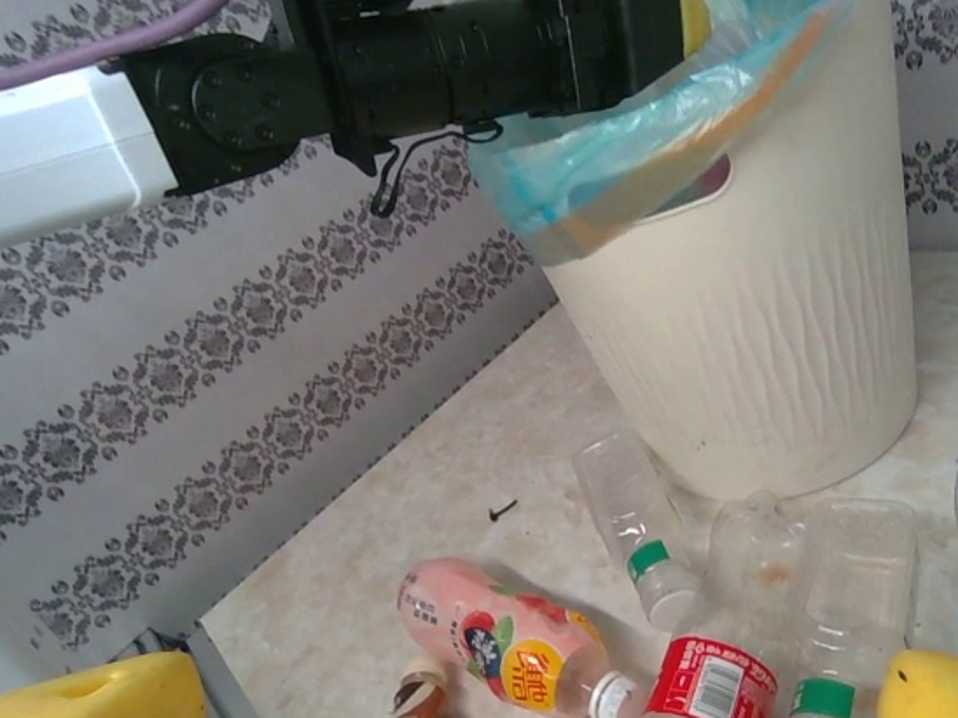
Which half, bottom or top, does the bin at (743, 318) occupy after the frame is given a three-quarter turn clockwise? top
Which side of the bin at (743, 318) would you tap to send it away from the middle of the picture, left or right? left
